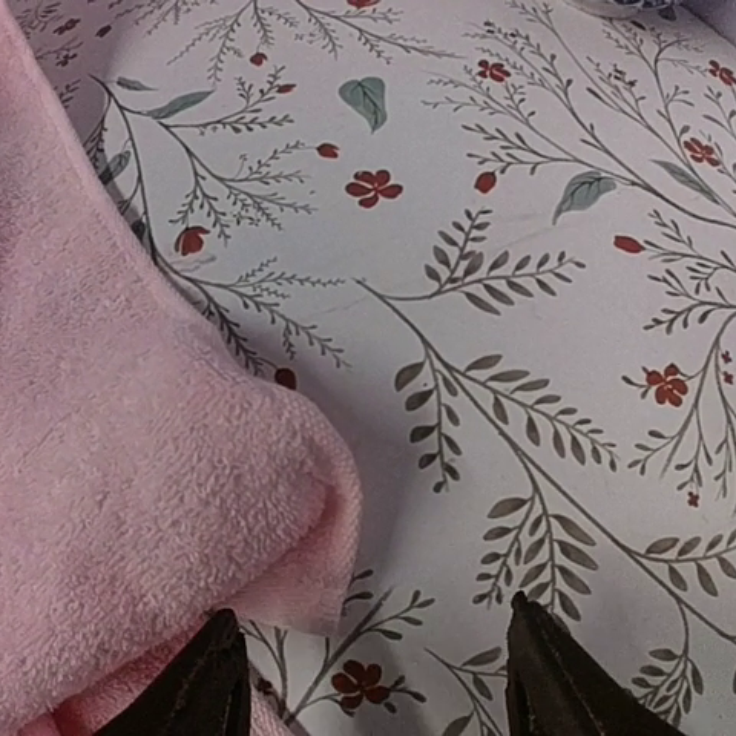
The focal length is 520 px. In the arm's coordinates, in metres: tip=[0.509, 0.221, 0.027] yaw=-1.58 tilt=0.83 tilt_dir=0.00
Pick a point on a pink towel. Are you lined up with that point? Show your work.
Pink towel: pixel (94, 483)
Going straight down, the gripper lands at: (378, 621)
Error right in the image ~ -0.061 m
Error up in the image ~ 0.028 m
Image right, in the arm's axes = (cos(yaw), sin(yaw)) = (cos(-1.58), sin(-1.58)) = (-0.009, -1.000)
Image up, in the arm's axes = (-sin(yaw), cos(yaw)) = (1.000, -0.009)
Move = error right * image right + error up * image up = -0.061 * (-0.009, -1.000) + 0.028 * (1.000, -0.009) = (0.029, 0.061) m
Goal = tip + move = (0.509, 0.221) + (0.029, 0.061) = (0.538, 0.282) m
Length of the move = sqrt(0.029**2 + 0.061**2) = 0.068 m
Lined up (within 0.02 m)? 0.068 >= 0.02, so no
